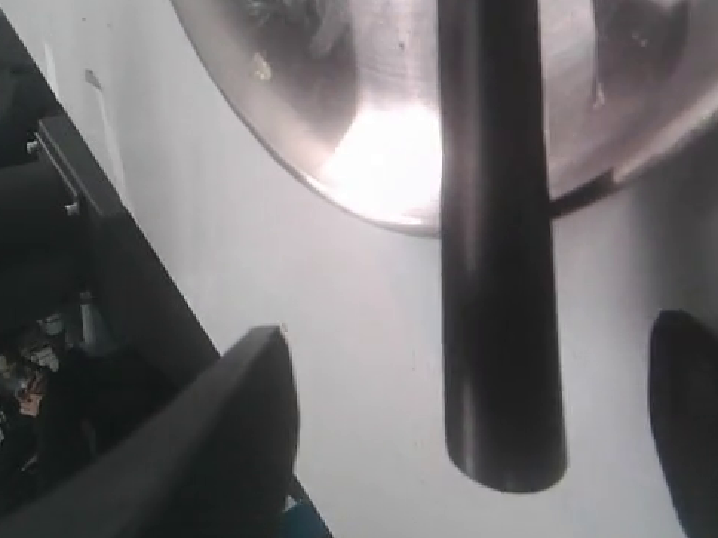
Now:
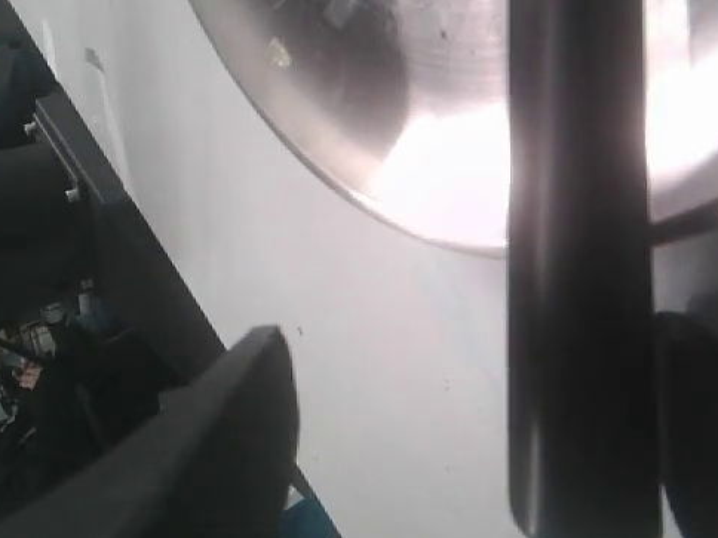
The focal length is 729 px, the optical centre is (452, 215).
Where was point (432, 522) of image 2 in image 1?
[403, 497]
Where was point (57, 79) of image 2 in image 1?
[58, 99]
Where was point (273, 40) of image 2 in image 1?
[256, 56]
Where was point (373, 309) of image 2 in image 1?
[346, 300]
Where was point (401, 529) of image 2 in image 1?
[377, 508]
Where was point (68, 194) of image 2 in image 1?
[68, 209]
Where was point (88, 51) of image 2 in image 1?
[87, 71]
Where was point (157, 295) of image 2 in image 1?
[154, 303]
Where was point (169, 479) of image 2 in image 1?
on the gripper
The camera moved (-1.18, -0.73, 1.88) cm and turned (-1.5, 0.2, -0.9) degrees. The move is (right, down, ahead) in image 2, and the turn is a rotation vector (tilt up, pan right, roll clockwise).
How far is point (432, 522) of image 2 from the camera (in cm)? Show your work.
Match in image 1: (403, 497)
Lens distortion: small
With the camera's turn undone = (403, 497) rotated by (1.5, -0.2, 0.9) degrees = (397, 475)
Shift in y = 475 - 522 = -47 px
Pixels from centre = 475 - 215 = 260 px
Depth = (focal length · move down - pixels from centre · move ahead) / shift = (729 · (-0.73) - 260 · 1.88) / (-47) = (-532.17 - 488.8) / (-47) = -1020.97 / (-47) = 21.7 cm
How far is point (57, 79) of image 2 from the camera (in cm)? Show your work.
Match in image 1: (58, 99)
Lens distortion: small
With the camera's turn undone = (58, 99) rotated by (1.5, -0.2, 0.9) degrees = (55, 73)
Shift in y = 73 - 79 = -6 px, too small to triangulate
Depth by eye ≈ 47.6 cm
